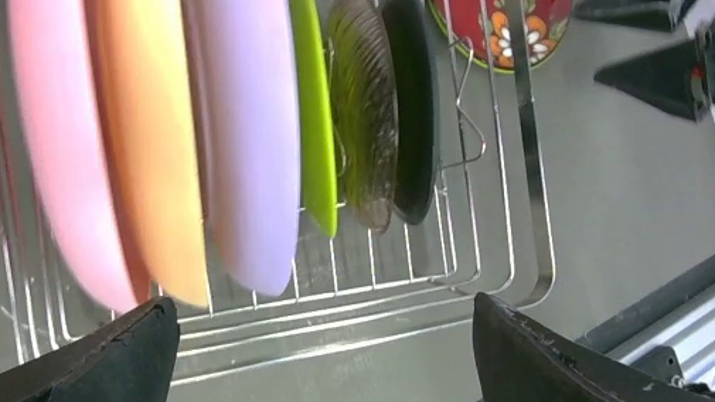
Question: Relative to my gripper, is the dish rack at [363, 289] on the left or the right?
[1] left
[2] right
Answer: [2] right

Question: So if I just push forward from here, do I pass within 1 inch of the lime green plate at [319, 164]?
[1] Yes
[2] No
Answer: [2] No

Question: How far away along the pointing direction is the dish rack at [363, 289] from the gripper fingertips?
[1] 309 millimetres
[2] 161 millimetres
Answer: [2] 161 millimetres

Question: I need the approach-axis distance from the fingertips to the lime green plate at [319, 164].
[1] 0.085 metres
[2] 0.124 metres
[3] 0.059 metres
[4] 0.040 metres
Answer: [2] 0.124 metres

